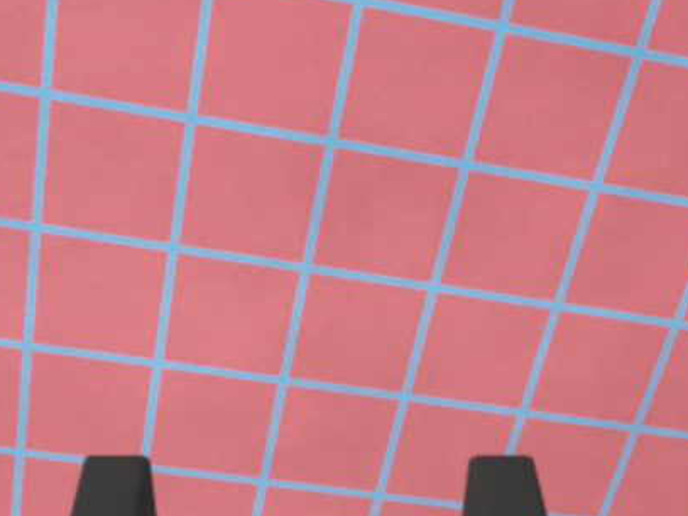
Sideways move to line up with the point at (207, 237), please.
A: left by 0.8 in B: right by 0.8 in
A

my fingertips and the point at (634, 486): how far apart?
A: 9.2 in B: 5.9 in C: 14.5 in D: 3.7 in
B

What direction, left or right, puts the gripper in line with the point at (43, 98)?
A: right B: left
B

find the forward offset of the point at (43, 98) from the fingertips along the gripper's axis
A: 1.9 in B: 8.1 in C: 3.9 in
C

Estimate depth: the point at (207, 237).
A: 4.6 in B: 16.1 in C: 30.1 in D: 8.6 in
D

